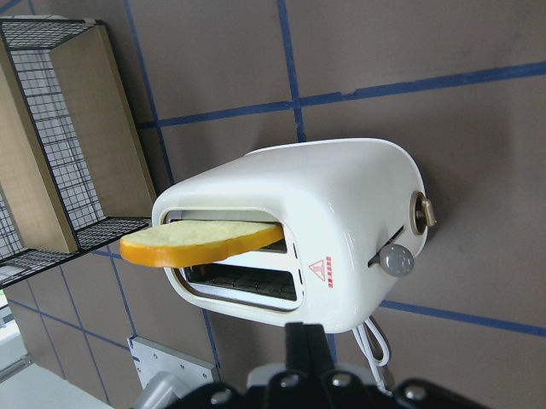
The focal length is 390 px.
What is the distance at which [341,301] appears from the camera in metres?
0.280

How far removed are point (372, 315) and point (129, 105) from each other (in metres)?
0.457

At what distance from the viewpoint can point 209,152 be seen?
0.536 meters

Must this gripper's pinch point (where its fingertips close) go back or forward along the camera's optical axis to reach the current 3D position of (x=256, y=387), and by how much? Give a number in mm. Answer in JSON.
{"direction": "back", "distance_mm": 42}

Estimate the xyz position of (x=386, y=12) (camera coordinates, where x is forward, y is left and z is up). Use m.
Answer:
(0.352, -0.097, 0.170)

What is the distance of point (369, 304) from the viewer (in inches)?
11.23

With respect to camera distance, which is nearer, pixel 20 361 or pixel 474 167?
pixel 474 167

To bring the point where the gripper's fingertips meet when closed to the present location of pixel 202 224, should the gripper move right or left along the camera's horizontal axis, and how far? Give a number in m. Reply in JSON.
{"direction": "left", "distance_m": 0.070}

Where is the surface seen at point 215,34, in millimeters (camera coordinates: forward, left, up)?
(465, 74, 198)

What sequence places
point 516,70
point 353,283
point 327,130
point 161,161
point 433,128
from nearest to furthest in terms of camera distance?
point 353,283 < point 516,70 < point 433,128 < point 327,130 < point 161,161

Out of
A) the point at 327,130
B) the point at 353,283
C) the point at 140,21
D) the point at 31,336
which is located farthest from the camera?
the point at 31,336

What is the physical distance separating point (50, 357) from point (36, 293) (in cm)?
26.8

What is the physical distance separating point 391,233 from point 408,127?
0.125 m

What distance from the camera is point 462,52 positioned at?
1.080 feet

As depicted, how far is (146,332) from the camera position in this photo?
815 millimetres

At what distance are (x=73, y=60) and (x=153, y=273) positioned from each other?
14.86 inches

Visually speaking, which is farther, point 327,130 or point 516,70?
point 327,130

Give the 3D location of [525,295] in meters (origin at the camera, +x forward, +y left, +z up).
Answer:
(0.366, -0.230, -0.087)

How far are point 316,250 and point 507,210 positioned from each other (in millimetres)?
193

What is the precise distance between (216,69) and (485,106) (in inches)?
11.92

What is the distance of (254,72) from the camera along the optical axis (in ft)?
1.484

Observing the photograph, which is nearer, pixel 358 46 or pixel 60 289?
pixel 358 46

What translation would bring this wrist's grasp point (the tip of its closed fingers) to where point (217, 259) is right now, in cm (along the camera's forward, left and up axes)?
(10.4, 5.1, 2.1)

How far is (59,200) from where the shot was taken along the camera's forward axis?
50.6cm

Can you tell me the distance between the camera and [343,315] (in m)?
0.287

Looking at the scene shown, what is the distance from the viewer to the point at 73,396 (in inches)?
47.22

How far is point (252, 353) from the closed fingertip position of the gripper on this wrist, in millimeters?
511
